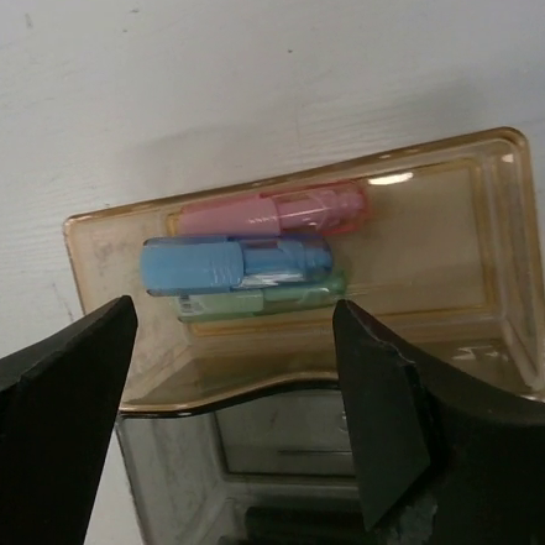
The Euclidean distance from the gripper fingertips to the green pen at (273, 300) is 0.071 meters.
